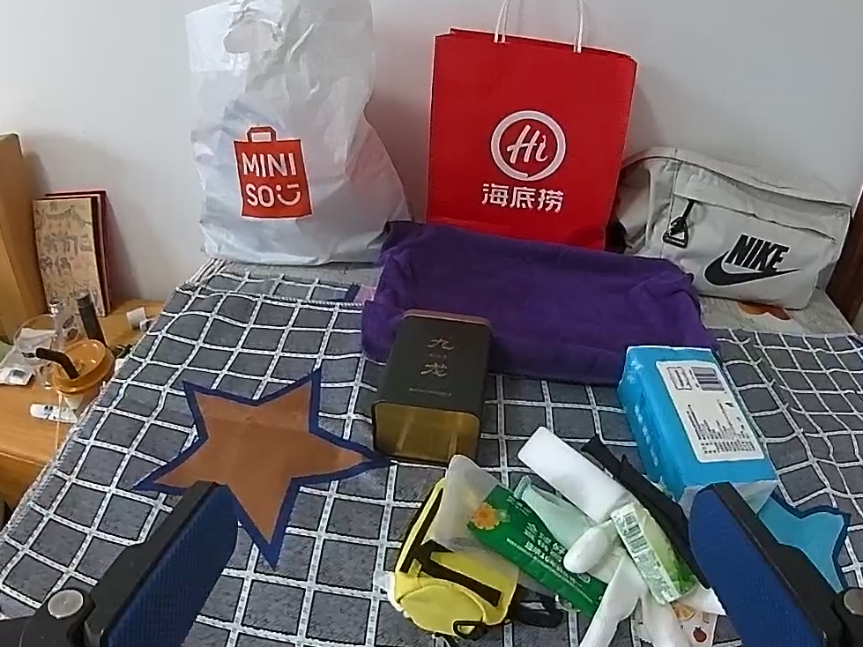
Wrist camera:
### In a horizontally flipped print of this photo, which half, right or left, should you tell a friend to check for the white Miniso bag near (289, 135)?
right

### Would it be wrong to say the white Miniso bag near (289, 135) is in the right half of the picture?
yes

### Would it be wrong to say the grey Nike bag near (739, 227) is in the right half of the picture?
no

### Suppose the blue tissue pack slid a tiny bit left within the picture. Would its on-screen distance from the yellow pouch grow?
no

### Is there more horizontal room between the grey Nike bag near (739, 227) and the right edge of the photo than between it and the left edge?
no

